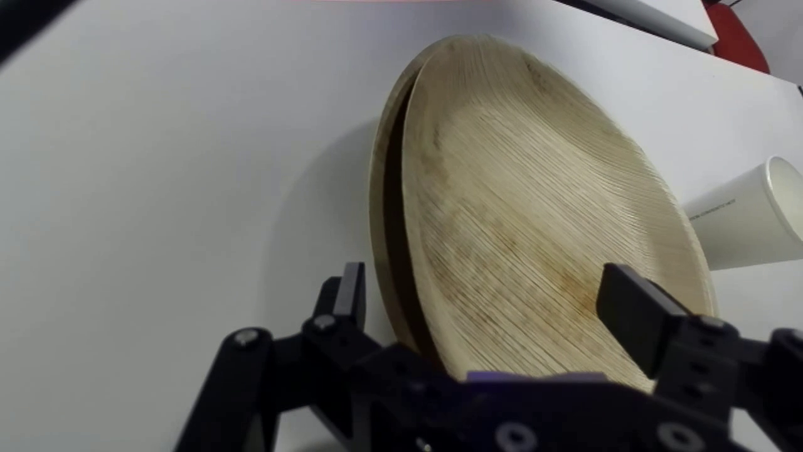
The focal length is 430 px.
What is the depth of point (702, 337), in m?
0.106
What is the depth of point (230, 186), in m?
0.203
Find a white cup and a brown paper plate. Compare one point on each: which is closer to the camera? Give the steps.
White cup: pixel (745, 215), depth ≈ 29.5 cm
Brown paper plate: pixel (522, 198), depth ≈ 25.3 cm
Comparison: 25.3 < 29.5
Closer to the camera: brown paper plate
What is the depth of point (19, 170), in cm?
16.6
